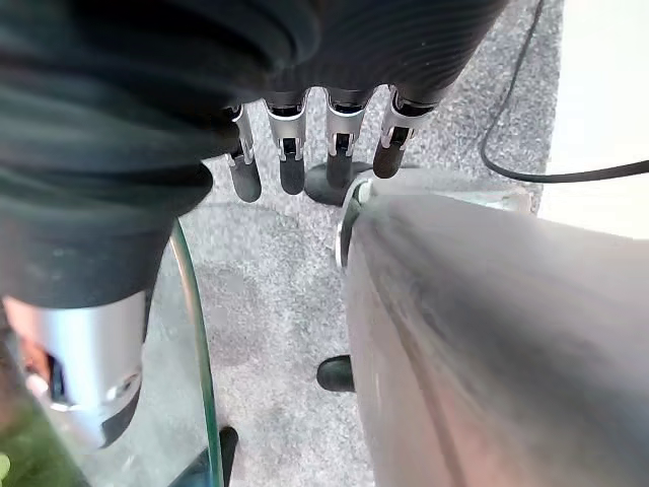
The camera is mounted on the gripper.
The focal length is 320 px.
the spot at (294, 102) further than 210 mm from cam
Options: Yes | No
No

the spot at (331, 247) further than 1000 mm from cam
Options: Yes | No
No

the spot at (509, 388) further than 200 mm from cam
Options: Yes | No
No

the spot at (631, 424) further than 100 mm from cam
Options: No | Yes
No

